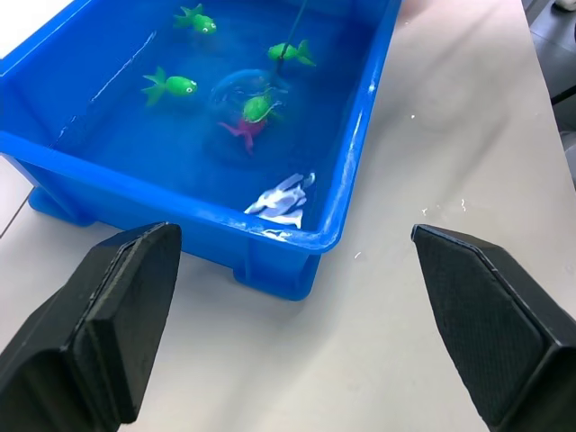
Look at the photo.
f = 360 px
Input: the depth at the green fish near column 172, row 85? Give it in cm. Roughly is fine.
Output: 25
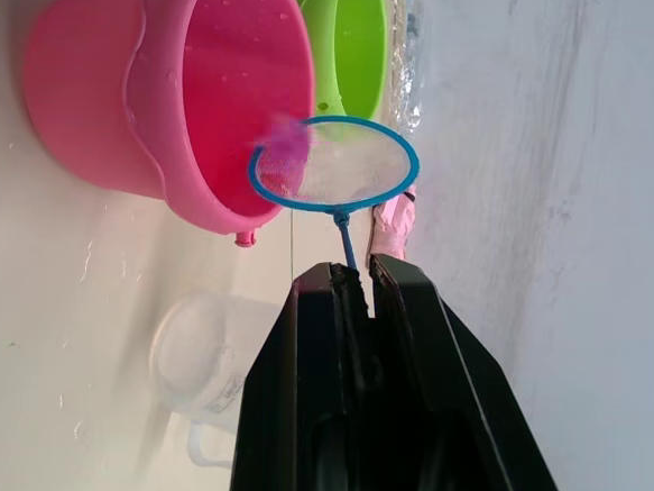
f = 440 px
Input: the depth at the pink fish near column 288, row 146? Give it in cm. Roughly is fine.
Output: 19
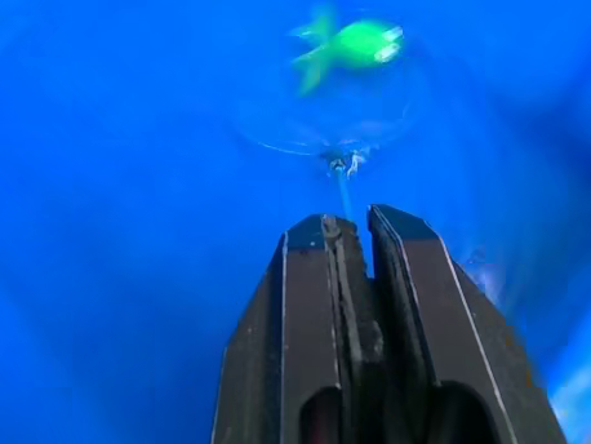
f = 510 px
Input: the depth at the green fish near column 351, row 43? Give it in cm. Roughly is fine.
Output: 18
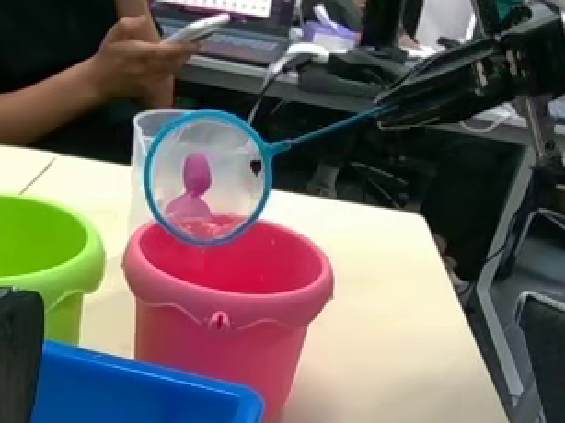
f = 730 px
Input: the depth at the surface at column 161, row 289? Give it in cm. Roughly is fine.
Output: 35
